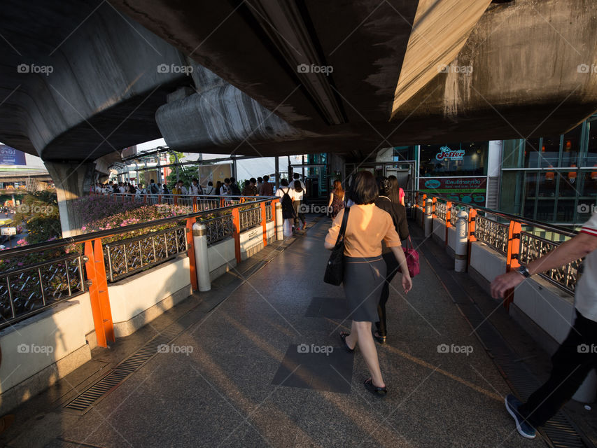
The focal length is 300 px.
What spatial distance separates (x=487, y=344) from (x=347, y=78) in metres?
3.44

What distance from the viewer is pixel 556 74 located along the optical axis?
4.45m

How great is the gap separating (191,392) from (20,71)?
1232cm

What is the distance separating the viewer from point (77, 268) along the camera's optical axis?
351 cm

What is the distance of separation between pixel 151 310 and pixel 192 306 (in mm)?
626

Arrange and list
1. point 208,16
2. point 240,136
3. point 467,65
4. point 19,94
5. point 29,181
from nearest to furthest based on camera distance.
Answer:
1. point 208,16
2. point 467,65
3. point 240,136
4. point 19,94
5. point 29,181

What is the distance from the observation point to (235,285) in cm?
570

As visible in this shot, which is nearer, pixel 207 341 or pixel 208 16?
pixel 208 16

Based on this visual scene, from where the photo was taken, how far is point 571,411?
7.98 feet

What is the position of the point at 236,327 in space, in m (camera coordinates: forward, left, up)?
(4.04, 0.81, -1.38)

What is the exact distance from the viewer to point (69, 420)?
253 centimetres

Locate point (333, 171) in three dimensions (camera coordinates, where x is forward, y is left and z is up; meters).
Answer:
(19.65, -2.27, 3.42)

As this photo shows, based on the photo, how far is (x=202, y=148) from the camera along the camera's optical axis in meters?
8.89

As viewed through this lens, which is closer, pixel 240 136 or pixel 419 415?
pixel 419 415

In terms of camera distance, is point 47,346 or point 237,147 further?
point 237,147

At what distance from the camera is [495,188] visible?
59.0 ft

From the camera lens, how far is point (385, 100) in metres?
4.36

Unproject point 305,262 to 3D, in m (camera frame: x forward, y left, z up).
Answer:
(7.07, -0.17, -0.90)

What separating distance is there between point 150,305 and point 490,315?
187 inches

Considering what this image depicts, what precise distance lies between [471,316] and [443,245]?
14.4 ft

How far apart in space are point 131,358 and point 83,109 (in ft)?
34.6

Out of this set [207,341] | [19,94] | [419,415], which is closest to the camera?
[419,415]

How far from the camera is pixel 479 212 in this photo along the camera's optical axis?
612 cm
